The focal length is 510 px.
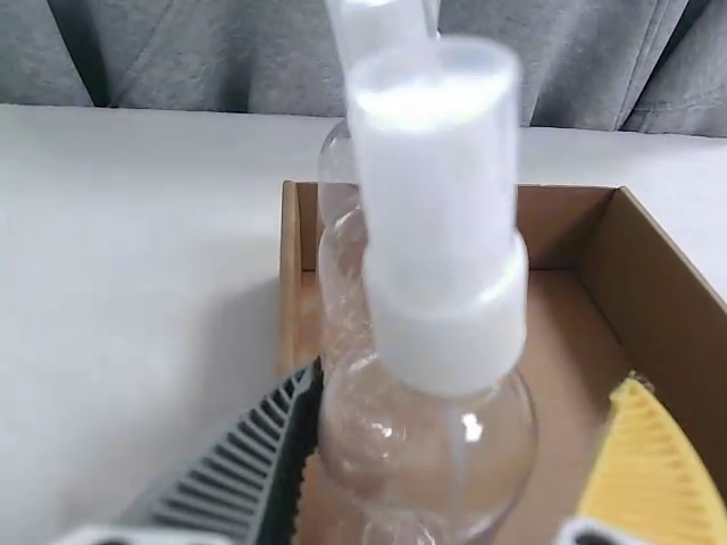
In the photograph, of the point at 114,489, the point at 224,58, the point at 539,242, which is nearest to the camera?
the point at 114,489

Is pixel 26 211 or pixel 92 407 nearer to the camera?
pixel 92 407

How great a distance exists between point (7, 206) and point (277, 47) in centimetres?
20.7

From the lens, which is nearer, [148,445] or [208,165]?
[148,445]

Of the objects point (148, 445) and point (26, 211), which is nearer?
point (148, 445)

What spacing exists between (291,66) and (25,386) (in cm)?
28.2

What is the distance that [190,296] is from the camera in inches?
9.98

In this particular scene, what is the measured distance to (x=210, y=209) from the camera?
0.990 feet

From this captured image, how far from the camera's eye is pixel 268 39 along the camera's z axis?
372mm

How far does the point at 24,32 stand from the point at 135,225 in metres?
0.198

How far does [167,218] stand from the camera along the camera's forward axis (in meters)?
0.291

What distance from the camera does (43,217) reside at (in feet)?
0.930

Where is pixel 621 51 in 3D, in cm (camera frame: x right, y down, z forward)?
(19.5, -16.8, 38.8)

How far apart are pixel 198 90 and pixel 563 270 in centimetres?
29.9

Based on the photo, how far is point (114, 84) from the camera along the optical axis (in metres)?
0.401

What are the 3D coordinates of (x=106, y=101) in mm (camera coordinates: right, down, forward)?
(-207, -139, 414)

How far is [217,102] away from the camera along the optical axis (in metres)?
0.410

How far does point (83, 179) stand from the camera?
0.309 m

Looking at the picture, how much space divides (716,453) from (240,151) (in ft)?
1.004

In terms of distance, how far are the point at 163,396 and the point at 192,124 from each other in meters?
0.220

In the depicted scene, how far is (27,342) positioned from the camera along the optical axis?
0.224 meters

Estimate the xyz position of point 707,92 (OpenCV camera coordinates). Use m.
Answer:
(0.269, -0.143, 0.402)

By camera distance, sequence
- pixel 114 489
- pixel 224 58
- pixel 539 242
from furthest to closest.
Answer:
pixel 224 58 → pixel 539 242 → pixel 114 489
